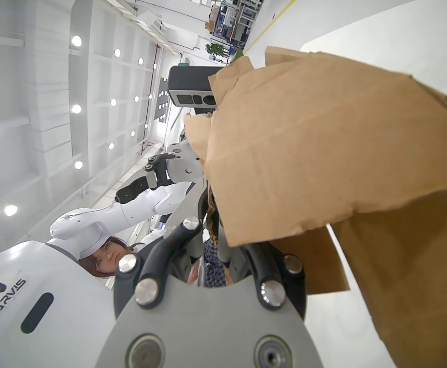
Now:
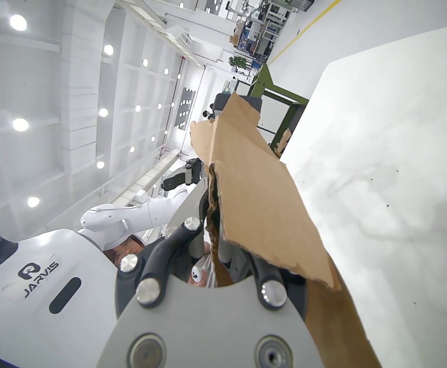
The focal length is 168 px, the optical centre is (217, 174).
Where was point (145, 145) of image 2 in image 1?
[124, 140]
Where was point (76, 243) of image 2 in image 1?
[46, 255]
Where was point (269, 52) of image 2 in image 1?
[246, 38]
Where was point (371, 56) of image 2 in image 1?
[347, 34]
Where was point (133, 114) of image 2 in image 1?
[109, 109]
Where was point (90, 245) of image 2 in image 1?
[62, 256]
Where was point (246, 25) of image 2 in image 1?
[221, 11]
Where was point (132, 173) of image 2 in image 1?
[113, 171]
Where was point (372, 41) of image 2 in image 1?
[348, 23]
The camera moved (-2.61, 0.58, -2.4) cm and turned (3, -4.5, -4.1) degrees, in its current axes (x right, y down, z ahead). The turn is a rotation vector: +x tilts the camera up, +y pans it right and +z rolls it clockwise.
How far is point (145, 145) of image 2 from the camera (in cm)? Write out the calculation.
Same point in image 1: (124, 140)
Lens distortion: small
With the camera's turn undone = (124, 140) rotated by (-3, 4.5, 4.1) degrees = (144, 144)
Parallax in x = 144 − 145 = -1 px, too small to triangulate
Depth by eye ≈ 598.0 cm
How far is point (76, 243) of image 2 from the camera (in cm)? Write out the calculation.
Same point in image 1: (46, 255)
Lens distortion: too large to triangulate
Depth by eye ≈ 37.1 cm
